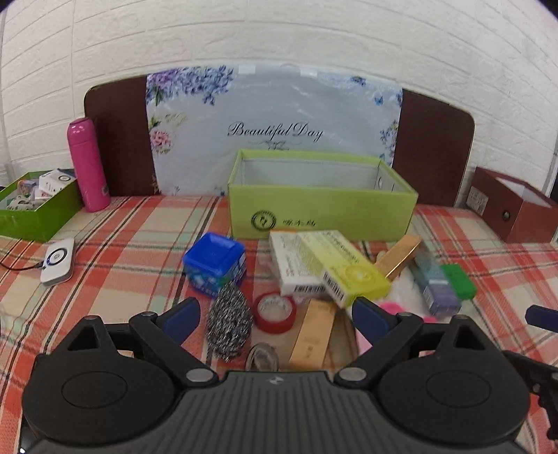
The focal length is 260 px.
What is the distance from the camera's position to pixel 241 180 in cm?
48.3

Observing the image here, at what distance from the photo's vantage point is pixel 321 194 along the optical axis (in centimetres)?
34.2

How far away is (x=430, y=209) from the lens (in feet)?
1.623

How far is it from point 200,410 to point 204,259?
9.11 inches

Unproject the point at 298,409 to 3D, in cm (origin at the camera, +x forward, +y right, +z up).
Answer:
(4.8, 0.5, -3.8)

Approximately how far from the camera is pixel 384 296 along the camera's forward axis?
0.888 feet

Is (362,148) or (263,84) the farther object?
(362,148)

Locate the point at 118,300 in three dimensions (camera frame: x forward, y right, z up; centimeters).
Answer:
(27.4, -19.6, -7.9)

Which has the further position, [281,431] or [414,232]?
[414,232]

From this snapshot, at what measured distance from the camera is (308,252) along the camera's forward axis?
30.4 cm

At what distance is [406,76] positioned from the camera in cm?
39.7

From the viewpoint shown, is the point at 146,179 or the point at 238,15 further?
the point at 146,179

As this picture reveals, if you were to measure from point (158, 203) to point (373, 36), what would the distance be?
53.3 cm

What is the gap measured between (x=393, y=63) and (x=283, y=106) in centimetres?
24.4

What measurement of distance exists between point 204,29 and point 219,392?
52.0 cm

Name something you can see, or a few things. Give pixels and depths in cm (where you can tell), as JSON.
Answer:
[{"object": "red tape roll", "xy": [274, 312], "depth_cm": 26.4}, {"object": "gold box", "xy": [398, 260], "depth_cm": 29.3}, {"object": "brown box", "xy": [513, 213]}, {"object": "floral board", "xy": [272, 129], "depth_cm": 44.4}, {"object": "steel scourer", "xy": [228, 320], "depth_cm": 23.3}, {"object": "blue tub", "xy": [215, 264], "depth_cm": 26.6}]

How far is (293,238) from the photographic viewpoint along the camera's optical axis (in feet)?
1.169

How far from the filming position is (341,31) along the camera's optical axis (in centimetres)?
35.5
